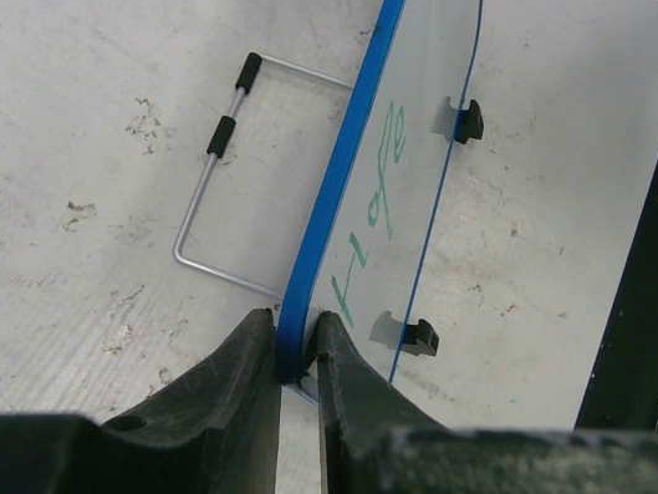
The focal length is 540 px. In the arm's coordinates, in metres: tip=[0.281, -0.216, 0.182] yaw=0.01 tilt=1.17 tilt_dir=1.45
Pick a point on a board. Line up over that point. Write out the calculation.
Board: pixel (358, 261)
Where the gripper would land: (295, 323)
Error right in the image ≈ 0.021 m
Error up in the image ≈ 0.021 m
Image right, in the arm's axes = (cos(yaw), sin(yaw)) = (cos(0.01), sin(0.01)) = (1.000, 0.010)
Image up, in the arm's axes = (-sin(yaw), cos(yaw)) = (-0.010, 1.000)
Move = error right × image right + error up × image up = 0.021 × (1.000, 0.010) + 0.021 × (-0.010, 1.000) = (0.021, 0.021) m
Target = tip + move = (0.281, -0.216) + (0.021, 0.021) = (0.302, -0.195) m
Distance to move = √(0.021² + 0.021²) = 0.030 m
Already lined up (within 0.02 m)? 0.030 ≥ 0.02, so no
